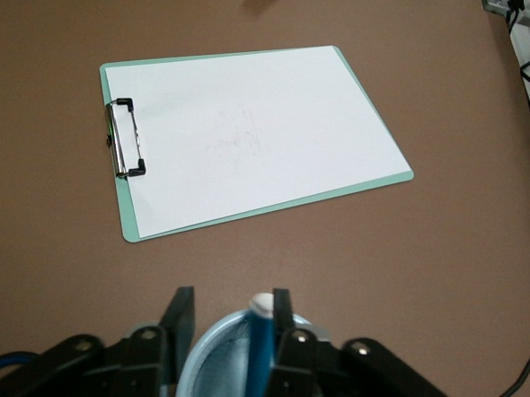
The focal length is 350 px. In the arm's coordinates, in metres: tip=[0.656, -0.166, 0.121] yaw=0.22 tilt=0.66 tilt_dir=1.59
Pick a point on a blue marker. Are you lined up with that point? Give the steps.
Blue marker: pixel (262, 343)
Going straight down, the gripper lands at: (230, 319)
Error right in the picture: about 0.016 m
Error up in the picture: about -0.013 m
Picture right, in the arm's axes = (cos(yaw), sin(yaw)) = (cos(0.22), sin(0.22)) = (0.976, 0.218)
Picture up, in the arm's axes = (-sin(yaw), cos(yaw)) = (-0.218, 0.976)
Move = error right * picture right + error up * picture up = 0.016 * (0.976, 0.218) + (-0.013) * (-0.218, 0.976) = (0.018, -0.009) m
New position = tip + move = (0.656, -0.166) + (0.018, -0.009) = (0.674, -0.175) m
Distance to move = sqrt(0.018^2 + (-0.009)^2) = 0.02012 m
Lined up (within 0.02 m)? 0.02012 >= 0.02, so no
